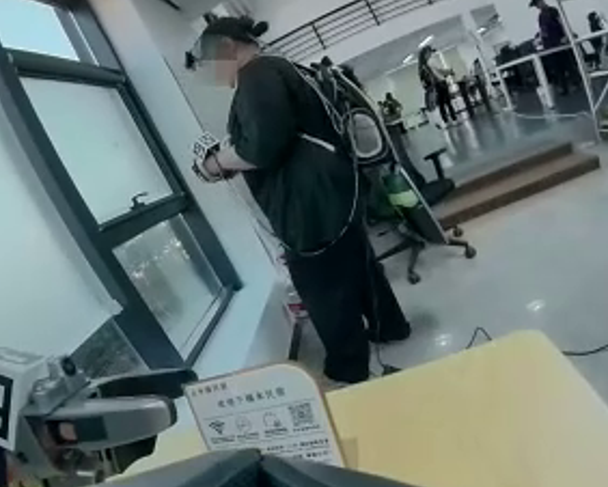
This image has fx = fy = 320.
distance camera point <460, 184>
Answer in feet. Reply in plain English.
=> Roughly 8.3 ft.
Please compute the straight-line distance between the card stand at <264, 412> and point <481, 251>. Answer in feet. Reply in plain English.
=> Estimated: 6.6 ft.
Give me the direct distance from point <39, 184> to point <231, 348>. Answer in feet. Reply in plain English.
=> It's about 3.2 ft.
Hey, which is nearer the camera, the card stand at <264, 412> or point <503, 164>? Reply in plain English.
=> The card stand at <264, 412> sits closer.
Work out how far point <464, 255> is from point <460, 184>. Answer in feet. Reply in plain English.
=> Close to 2.8 ft.
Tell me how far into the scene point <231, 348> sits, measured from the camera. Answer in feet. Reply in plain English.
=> The depth is 4.3 ft.
